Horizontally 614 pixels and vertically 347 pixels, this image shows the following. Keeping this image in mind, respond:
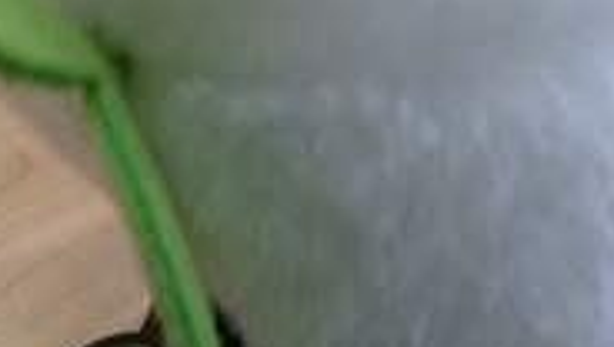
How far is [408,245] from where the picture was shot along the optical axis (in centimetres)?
5.9

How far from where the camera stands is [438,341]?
0.207 ft

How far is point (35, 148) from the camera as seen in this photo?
0.868 ft

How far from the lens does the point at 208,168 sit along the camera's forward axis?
6.0cm

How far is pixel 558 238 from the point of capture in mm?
60

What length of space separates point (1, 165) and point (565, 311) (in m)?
0.229

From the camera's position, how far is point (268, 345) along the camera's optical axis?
0.065 meters

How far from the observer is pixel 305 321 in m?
0.063

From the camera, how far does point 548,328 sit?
0.063 m

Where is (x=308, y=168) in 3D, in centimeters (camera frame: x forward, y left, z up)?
(5.8, 0.0, 0.0)

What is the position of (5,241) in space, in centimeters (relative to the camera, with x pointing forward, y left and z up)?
(22.9, 9.5, -2.2)

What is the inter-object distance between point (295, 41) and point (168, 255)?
0.066ft

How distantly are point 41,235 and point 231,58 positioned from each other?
0.657 ft

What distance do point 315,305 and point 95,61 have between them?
27 millimetres

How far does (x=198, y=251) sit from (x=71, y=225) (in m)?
0.197

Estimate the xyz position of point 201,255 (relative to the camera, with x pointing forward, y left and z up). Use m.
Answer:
(0.063, 0.009, -0.007)

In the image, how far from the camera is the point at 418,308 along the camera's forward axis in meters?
0.062
